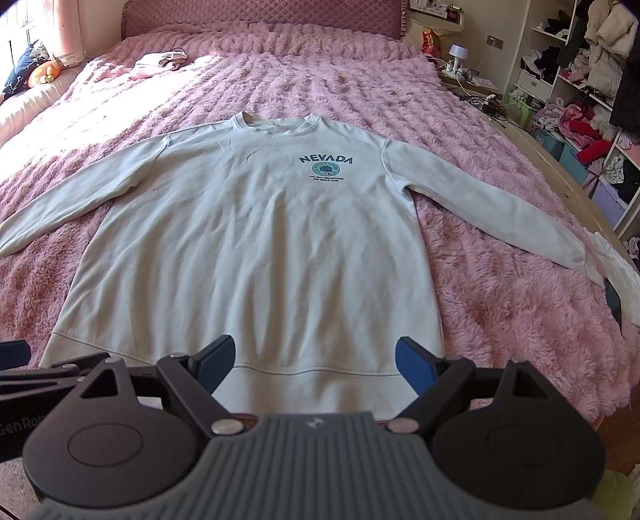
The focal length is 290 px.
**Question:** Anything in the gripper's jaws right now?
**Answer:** No, they look empty

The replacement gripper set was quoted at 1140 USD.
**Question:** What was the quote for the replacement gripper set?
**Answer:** 1140 USD

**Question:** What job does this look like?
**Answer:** Probably folding clothes

**Question:** Which is the far one, the surface at <288, 348> or the pink fluffy bedspread near <500, 304>?
**Answer:** The pink fluffy bedspread near <500, 304>.

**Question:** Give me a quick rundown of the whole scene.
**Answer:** A pale long-sleeved sweatshirt is spread out on a bed with a fluffy pink cover, with black gripper hardware in the foreground. A small lamp stands near the head of the bed, and open shelves full of clothes are on the right. Sunlight is coming in from the left.

